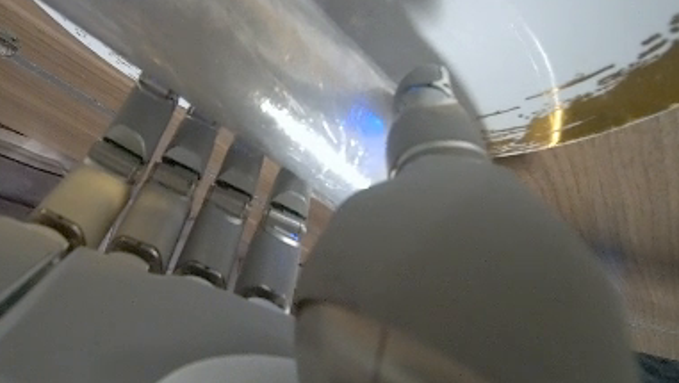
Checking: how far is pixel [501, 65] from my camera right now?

15.9 centimeters from the camera.

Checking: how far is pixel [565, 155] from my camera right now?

22.4 centimeters from the camera.

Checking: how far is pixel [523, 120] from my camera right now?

18.3 centimeters from the camera.

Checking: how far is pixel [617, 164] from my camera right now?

22.2 centimeters from the camera.

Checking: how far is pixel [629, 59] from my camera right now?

14.8 centimeters from the camera.

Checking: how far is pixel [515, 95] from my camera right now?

17.3 centimeters from the camera.

